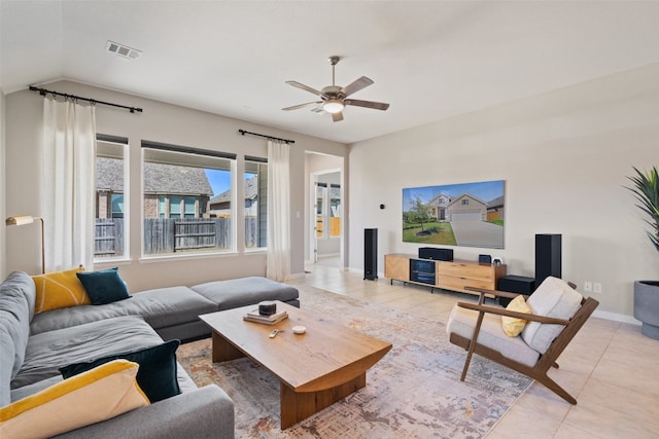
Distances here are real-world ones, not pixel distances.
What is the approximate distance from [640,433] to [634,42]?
3512 millimetres

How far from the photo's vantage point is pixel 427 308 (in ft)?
14.2

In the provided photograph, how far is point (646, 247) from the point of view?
363 cm

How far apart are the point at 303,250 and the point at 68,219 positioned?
386cm

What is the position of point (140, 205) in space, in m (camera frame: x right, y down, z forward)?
(-2.84, -0.22, 4.67)

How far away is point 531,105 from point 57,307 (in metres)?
6.14

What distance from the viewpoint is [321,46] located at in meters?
3.17

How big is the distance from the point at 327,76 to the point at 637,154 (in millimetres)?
3816

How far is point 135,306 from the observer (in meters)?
2.93

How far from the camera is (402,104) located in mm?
4766

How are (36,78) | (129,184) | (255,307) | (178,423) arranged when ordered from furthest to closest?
(129,184)
(36,78)
(255,307)
(178,423)

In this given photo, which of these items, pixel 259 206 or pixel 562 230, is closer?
pixel 562 230

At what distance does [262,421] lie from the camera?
1947mm

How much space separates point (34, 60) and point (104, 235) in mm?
2306

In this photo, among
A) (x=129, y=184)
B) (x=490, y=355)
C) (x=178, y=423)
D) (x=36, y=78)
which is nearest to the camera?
(x=178, y=423)

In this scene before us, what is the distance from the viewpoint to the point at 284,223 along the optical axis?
6105 millimetres

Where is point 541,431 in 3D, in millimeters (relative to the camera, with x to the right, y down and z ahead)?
(1263, 1267, 1858)

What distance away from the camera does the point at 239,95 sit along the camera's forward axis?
4465mm

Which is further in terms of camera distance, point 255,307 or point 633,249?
point 633,249

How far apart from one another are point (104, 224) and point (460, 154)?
5678 mm

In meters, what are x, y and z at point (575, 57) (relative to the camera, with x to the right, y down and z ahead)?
(2.66, -1.76, 3.38)

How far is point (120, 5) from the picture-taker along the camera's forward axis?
2.56 meters

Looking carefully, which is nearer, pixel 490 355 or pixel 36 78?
pixel 490 355
